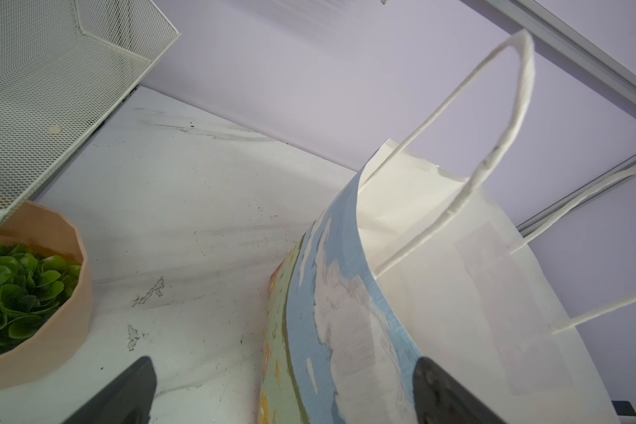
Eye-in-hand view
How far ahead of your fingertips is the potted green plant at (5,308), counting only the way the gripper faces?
7 centimeters
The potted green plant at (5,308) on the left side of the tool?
yes
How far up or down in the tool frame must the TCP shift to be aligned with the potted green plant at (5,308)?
4 centimeters down
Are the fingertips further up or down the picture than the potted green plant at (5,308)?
down
